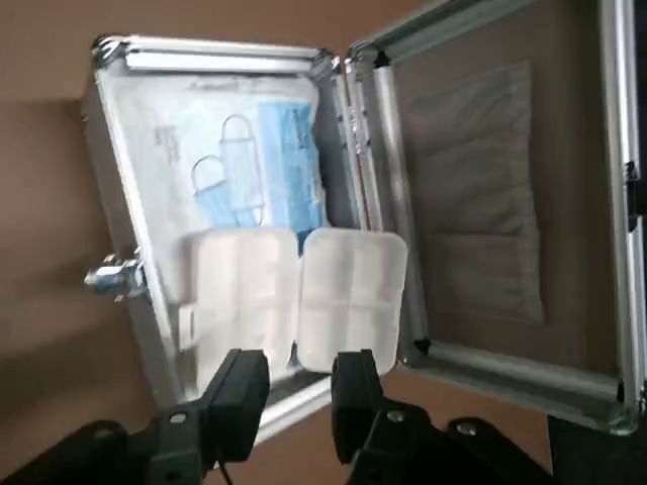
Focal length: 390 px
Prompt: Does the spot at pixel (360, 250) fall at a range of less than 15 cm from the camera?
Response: No

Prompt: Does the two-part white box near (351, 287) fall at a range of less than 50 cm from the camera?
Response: Yes

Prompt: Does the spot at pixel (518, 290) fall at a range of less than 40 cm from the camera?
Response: Yes

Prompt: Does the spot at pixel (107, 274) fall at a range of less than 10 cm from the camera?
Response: No

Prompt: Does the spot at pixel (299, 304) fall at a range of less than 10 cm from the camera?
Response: No

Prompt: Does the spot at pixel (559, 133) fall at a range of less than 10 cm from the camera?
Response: No

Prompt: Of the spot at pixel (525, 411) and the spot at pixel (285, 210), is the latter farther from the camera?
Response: No

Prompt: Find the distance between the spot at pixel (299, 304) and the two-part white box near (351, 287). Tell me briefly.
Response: About 4.1 cm.

